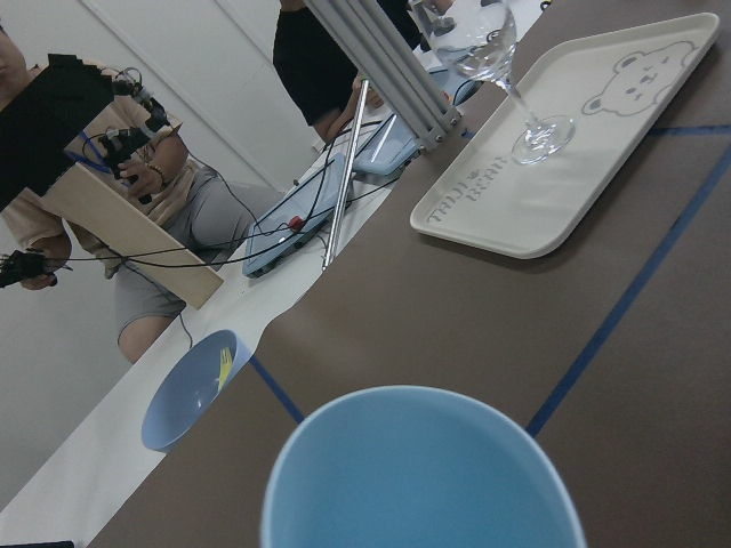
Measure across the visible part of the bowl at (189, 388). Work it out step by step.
Real size: about 19.5 cm
Edge pixels: (142, 443), (236, 334)
Size in the image = sqrt((236 - 142)^2 + (443 - 334)^2) = 144 px
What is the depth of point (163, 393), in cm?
81.6
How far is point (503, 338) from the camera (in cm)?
42.2
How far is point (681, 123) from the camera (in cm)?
44.5
